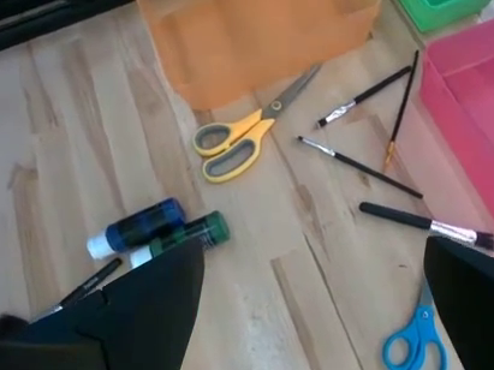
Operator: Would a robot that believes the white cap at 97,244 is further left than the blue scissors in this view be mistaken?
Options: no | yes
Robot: no
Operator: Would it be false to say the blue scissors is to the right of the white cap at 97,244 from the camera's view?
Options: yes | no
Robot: no
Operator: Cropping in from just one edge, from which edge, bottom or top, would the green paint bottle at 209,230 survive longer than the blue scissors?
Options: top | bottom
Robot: bottom
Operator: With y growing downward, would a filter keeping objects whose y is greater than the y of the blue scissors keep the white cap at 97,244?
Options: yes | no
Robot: no
